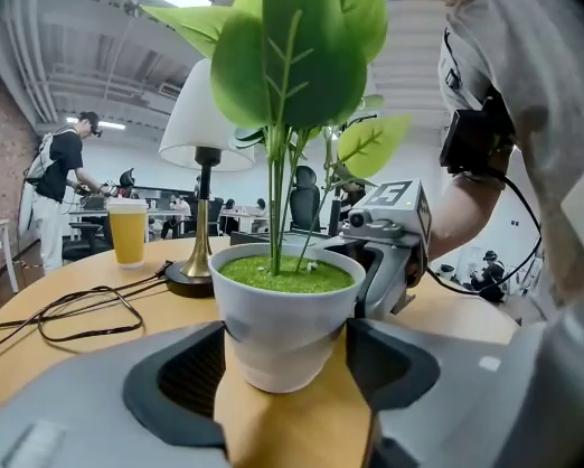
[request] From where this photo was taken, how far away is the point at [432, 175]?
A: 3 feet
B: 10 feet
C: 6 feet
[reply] B
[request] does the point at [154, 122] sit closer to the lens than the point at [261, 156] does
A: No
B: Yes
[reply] B
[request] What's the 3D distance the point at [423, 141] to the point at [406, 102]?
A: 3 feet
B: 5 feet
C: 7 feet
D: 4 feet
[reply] D
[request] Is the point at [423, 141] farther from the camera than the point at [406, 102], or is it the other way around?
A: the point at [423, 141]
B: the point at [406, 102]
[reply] A
